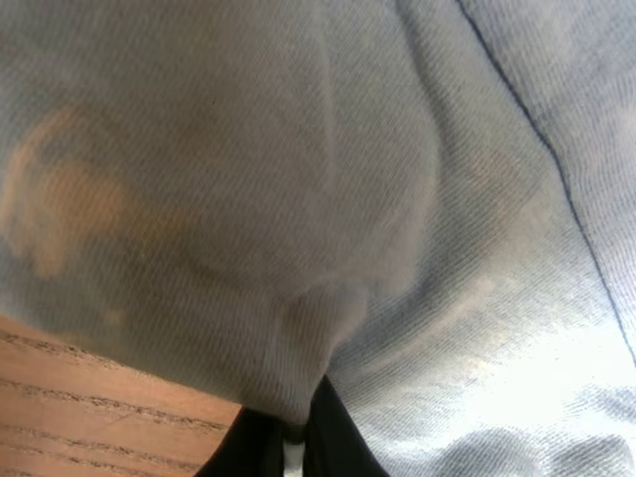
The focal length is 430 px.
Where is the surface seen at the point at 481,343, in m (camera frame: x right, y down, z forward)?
(0.036, 0.024, 0.098)

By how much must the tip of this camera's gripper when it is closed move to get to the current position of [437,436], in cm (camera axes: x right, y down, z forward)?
(3.5, 1.5, 1.3)

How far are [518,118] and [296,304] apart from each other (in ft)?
0.17

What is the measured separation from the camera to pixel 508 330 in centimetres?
9.7

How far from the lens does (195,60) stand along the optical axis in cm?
6.3

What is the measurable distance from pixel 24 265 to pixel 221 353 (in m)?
0.04

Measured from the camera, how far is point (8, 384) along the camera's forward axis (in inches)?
3.39

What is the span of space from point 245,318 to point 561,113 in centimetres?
6.8

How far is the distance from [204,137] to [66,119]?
0.069 feet

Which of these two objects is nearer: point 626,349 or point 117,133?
point 117,133

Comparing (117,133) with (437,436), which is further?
(437,436)

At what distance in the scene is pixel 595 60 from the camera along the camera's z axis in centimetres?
7.5

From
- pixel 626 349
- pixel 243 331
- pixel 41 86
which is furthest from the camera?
pixel 626 349

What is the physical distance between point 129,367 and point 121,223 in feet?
0.11

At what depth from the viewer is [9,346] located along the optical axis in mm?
82

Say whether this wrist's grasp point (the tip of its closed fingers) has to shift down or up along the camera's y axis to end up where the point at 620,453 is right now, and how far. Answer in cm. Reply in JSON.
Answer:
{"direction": "down", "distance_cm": 2.4}

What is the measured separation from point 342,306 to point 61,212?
0.06m

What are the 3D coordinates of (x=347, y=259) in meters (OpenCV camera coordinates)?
(0.006, 0.004, 0.084)

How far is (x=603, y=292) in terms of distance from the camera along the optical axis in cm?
9.6

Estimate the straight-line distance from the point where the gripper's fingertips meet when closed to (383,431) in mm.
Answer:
27

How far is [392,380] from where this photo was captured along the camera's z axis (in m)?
0.10

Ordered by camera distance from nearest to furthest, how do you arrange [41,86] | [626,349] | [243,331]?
[41,86], [243,331], [626,349]

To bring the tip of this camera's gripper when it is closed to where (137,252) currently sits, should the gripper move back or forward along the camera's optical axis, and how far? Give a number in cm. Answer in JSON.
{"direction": "back", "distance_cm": 2.1}

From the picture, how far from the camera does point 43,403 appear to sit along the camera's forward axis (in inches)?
3.53

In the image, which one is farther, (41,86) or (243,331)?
(243,331)

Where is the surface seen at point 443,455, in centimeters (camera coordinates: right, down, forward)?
(3.2, 5.6, 11.2)

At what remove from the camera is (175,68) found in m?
0.06
